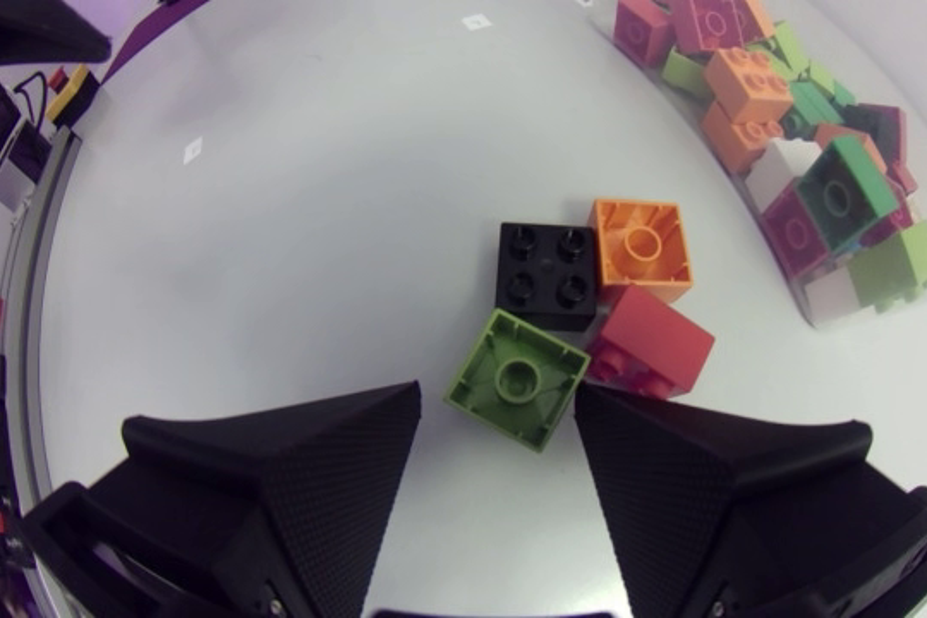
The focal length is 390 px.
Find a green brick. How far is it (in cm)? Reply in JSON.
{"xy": [521, 375], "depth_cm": 11.2}
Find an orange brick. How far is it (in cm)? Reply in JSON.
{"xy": [737, 139], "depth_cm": 14.0}
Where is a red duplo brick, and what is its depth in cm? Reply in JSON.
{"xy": [649, 349], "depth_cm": 10.2}
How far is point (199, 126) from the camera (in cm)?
18.7
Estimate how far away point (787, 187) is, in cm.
12.2
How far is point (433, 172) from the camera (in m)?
0.161
